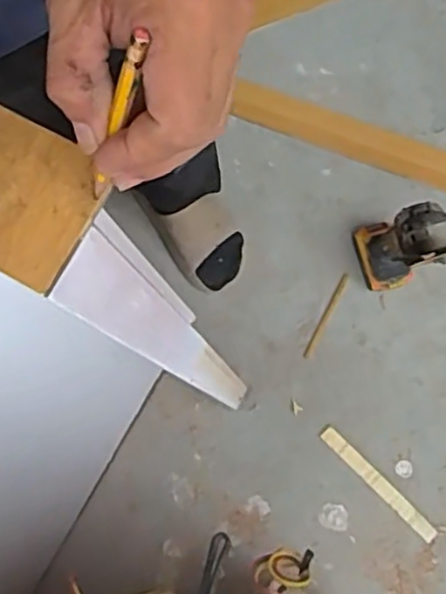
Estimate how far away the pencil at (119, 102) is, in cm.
29.9
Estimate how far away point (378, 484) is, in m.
1.143
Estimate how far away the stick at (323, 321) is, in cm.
123.0
